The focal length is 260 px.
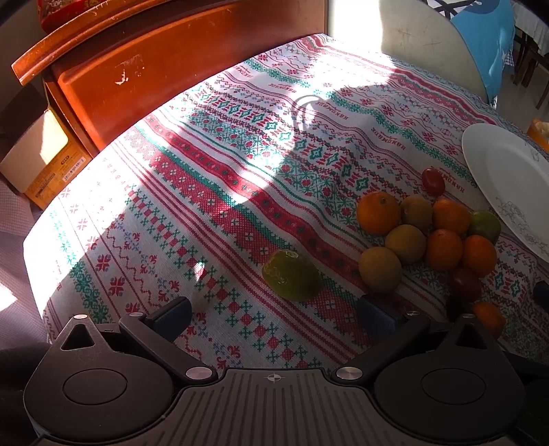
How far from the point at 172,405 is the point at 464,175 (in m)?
0.279

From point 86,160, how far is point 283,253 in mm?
409

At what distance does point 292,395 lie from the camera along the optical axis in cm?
5.4

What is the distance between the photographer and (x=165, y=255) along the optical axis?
0.566 ft

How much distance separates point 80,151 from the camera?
1.052 ft

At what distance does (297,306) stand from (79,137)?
29.0 cm

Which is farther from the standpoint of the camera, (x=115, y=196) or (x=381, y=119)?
(x=381, y=119)

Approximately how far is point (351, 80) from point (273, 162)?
187 mm

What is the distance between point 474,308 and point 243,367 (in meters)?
0.149

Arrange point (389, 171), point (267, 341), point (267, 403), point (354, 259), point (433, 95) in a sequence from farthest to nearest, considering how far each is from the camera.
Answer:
point (433, 95) → point (389, 171) → point (354, 259) → point (267, 341) → point (267, 403)

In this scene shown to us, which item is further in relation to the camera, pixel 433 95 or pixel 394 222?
pixel 433 95

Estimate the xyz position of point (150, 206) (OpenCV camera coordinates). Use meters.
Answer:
(-0.106, -0.027, 0.198)

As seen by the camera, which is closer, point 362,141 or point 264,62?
point 362,141

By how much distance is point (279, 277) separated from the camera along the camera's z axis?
142 millimetres

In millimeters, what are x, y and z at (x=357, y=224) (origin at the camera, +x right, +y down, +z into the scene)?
(60, -9, 180)

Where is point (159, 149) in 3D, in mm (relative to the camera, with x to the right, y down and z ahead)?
(-117, -88, 229)

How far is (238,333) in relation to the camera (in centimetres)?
14.8

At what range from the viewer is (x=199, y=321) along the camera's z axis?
151 millimetres

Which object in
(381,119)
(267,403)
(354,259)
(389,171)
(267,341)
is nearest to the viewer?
(267,403)

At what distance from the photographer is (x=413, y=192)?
7.50 inches

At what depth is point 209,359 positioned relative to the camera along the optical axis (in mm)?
139

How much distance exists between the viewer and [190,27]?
0.211 m

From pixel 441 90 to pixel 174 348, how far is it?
416 mm
